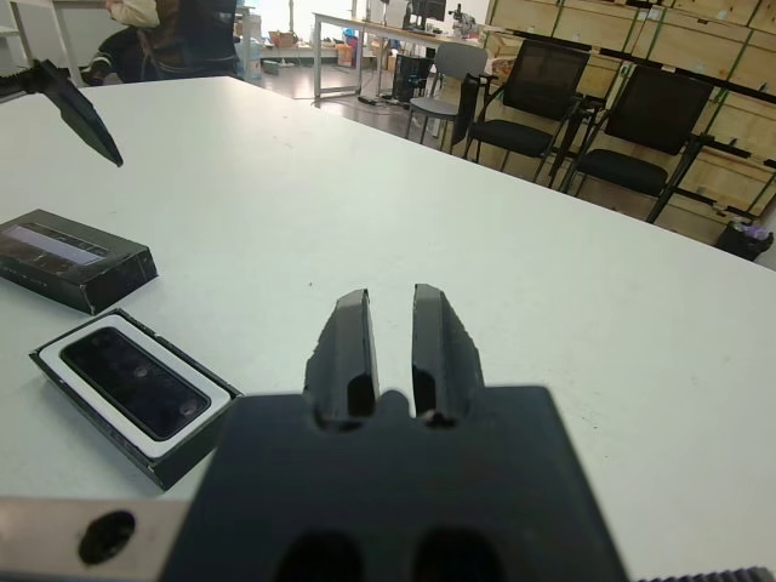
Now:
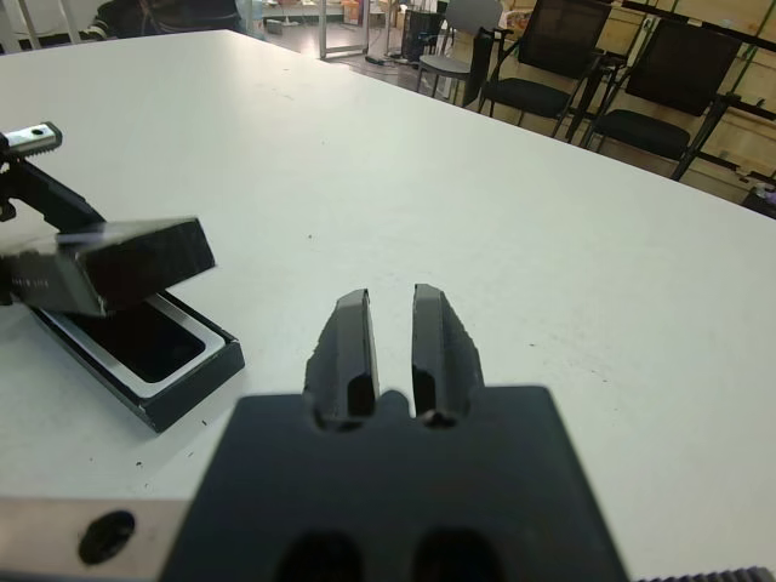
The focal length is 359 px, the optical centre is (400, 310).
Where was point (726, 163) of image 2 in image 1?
[703, 198]
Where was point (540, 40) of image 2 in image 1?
[523, 85]
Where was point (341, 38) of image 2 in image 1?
[335, 79]
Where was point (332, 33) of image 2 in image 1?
[327, 74]
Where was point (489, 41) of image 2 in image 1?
[475, 86]
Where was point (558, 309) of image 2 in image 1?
[547, 355]
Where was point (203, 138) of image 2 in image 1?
[205, 186]
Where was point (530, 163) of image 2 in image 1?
[516, 209]
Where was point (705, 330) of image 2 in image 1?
[686, 374]
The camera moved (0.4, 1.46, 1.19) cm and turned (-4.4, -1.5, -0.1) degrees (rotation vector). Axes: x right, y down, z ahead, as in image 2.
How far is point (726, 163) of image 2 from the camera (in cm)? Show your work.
In image 1: (703, 198)
Lens distortion: small
Without the rotation = (703, 198) rotated by (4.4, 1.5, 0.1) degrees = (729, 164)
Parallax in x = 729 - 726 = 3 px, too small to triangulate
Depth ~ 184.7 cm
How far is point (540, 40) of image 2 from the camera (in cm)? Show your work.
In image 1: (523, 85)
Lens distortion: small
Without the rotation = (523, 85) rotated by (4.4, 1.5, 0.1) degrees = (541, 42)
Parallax in y = 42 - 40 = 2 px, too small to triangulate
Depth ~ 202.1 cm
